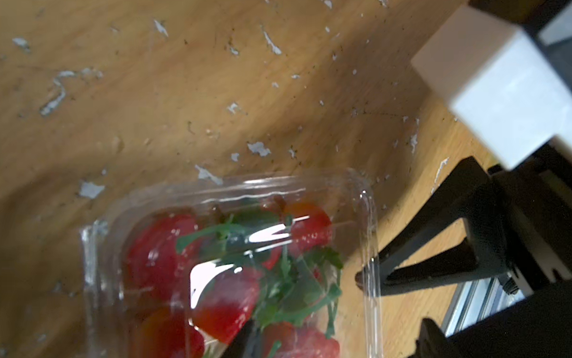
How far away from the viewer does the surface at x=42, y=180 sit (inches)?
4.2 inches

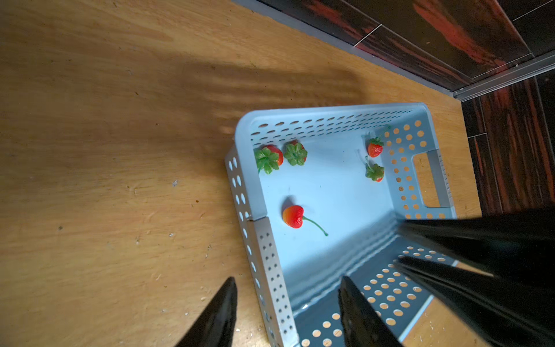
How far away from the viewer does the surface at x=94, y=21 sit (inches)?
6.4 inches

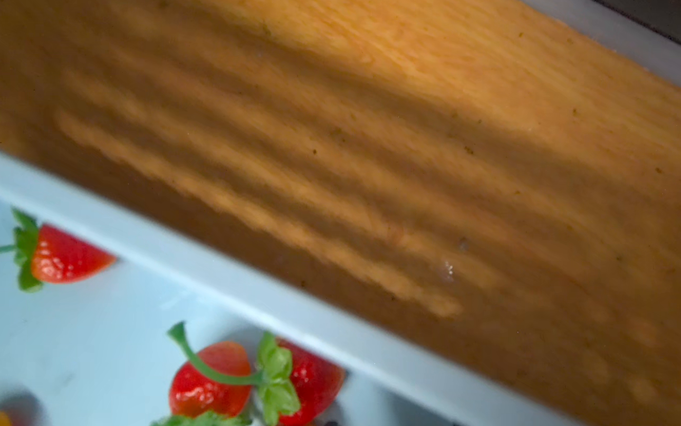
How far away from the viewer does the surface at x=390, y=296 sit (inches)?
4.9 inches

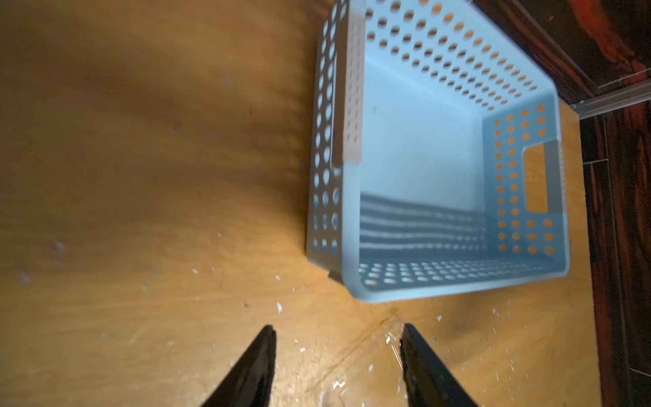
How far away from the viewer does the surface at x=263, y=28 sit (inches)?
7.2 inches

